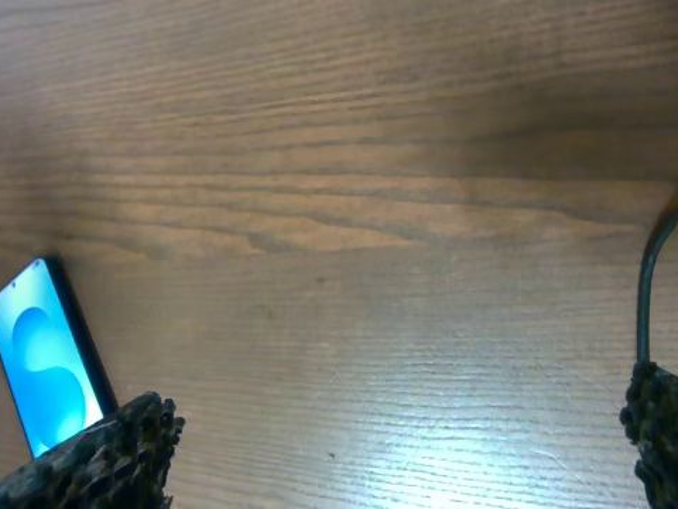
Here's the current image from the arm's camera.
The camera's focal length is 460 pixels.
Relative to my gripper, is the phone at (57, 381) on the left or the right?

Left

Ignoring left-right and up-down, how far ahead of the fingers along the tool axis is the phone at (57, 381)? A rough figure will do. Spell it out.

Seventeen centimetres

